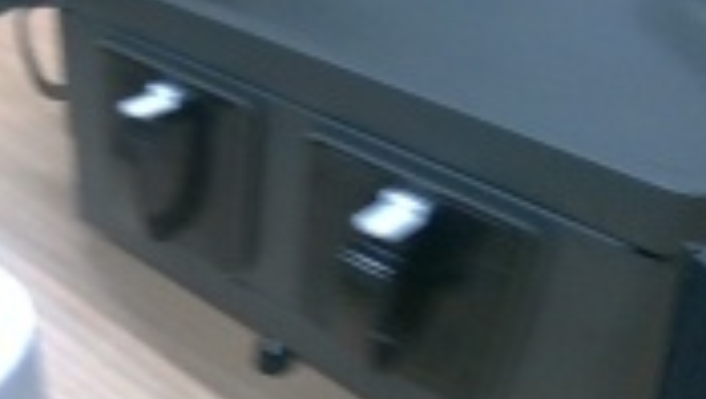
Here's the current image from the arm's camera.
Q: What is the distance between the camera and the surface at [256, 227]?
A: 34.8 cm
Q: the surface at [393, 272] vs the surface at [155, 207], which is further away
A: the surface at [155, 207]
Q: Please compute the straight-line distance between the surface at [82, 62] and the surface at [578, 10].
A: 22.0 cm
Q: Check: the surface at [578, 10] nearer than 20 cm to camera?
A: no
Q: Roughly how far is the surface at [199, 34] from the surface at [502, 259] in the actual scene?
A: 13.4 cm
